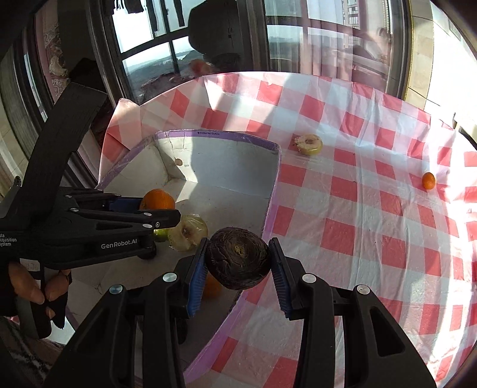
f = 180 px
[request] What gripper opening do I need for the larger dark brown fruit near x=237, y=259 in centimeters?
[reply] 4.1 cm
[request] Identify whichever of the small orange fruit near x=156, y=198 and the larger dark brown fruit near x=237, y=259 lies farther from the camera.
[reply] The small orange fruit
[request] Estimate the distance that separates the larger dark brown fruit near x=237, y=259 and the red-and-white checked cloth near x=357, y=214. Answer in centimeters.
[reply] 27.4 cm
